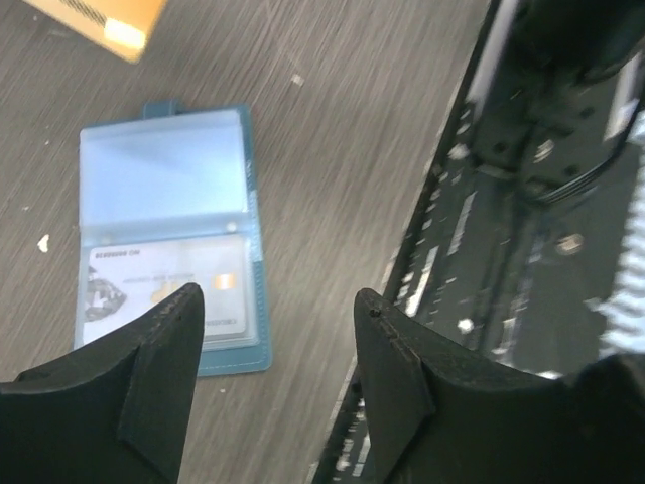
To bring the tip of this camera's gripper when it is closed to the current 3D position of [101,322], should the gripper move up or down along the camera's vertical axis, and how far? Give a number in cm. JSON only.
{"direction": "down", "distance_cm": 2.3}

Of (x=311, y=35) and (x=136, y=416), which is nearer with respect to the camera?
(x=136, y=416)

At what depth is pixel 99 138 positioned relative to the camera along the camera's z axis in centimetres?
24.1

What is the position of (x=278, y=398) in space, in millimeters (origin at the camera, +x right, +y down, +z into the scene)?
(-23, 80, 221)

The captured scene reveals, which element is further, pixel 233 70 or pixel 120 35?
pixel 233 70

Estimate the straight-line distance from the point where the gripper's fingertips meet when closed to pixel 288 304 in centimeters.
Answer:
8.9

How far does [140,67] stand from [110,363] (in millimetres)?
258

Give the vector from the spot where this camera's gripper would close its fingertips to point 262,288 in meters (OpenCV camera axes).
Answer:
(-0.017, 0.007, 0.085)

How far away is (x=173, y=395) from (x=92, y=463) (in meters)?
0.044

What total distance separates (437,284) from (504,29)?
7.01 inches

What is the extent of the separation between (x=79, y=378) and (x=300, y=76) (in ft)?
0.821

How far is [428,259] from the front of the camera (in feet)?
0.809

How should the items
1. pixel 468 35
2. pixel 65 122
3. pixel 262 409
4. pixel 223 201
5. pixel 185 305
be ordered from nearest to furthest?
pixel 185 305
pixel 262 409
pixel 223 201
pixel 65 122
pixel 468 35

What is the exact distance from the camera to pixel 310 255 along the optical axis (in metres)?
0.245

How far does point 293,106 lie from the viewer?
0.274 metres

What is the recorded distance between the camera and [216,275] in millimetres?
227

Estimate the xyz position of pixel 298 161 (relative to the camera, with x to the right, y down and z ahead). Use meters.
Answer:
(-0.015, -0.048, 0.262)

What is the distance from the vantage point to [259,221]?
0.816 ft

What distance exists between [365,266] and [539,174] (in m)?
0.110

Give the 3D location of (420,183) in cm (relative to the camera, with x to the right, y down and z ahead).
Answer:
(5.7, -3.4, 26.1)

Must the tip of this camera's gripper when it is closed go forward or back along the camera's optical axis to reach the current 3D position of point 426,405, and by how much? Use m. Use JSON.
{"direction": "back", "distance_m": 0.073}

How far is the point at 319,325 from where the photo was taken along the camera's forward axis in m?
0.234

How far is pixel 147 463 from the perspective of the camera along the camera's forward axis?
0.085 meters

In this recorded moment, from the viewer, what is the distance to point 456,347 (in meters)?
0.095

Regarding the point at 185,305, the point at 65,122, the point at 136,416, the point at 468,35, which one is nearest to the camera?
the point at 136,416

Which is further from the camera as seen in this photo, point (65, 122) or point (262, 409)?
point (65, 122)

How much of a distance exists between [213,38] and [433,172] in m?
0.171
